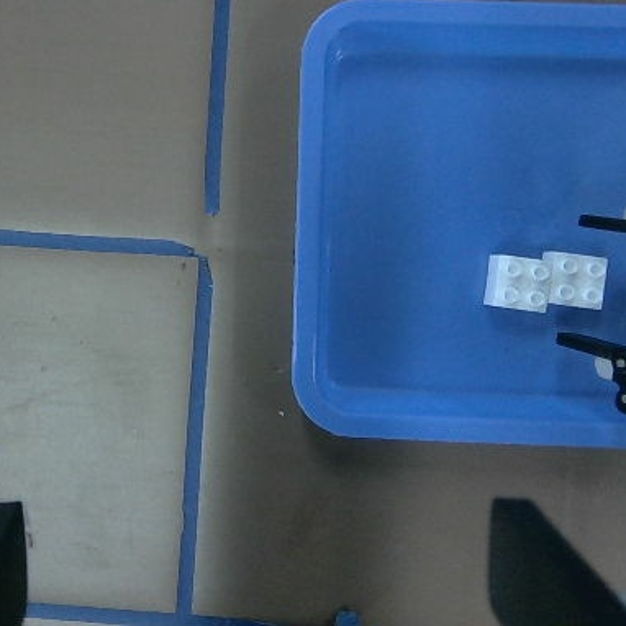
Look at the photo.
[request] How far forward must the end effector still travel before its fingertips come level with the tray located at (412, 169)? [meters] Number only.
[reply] 0.339
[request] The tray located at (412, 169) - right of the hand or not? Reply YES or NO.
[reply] YES
